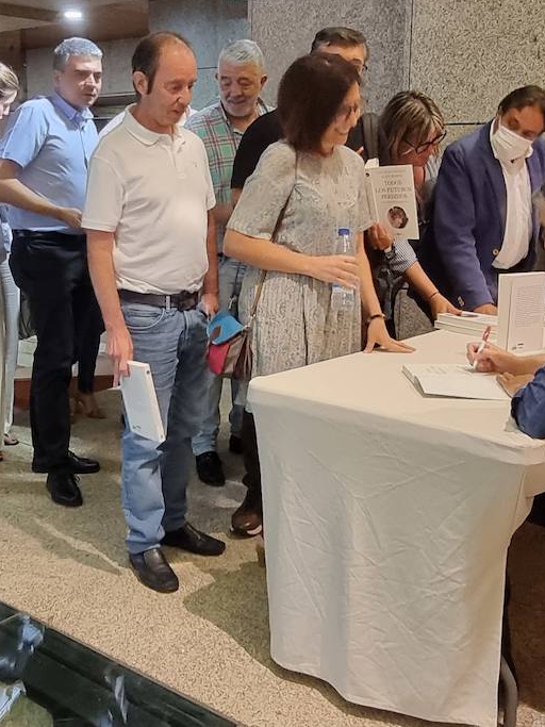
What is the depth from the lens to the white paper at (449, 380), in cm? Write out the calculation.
Edge pixels: (408, 379), (499, 384)
Actual size parallel to the image plane: about 19.3 cm
Size in pixels = sqrt((499 - 408)^2 + (384 - 379)^2) = 91 px
Focal length: about 870 px
Depth = focal length * actual size / size in pixels = 870 * 19.3 / 91 = 184.5 cm
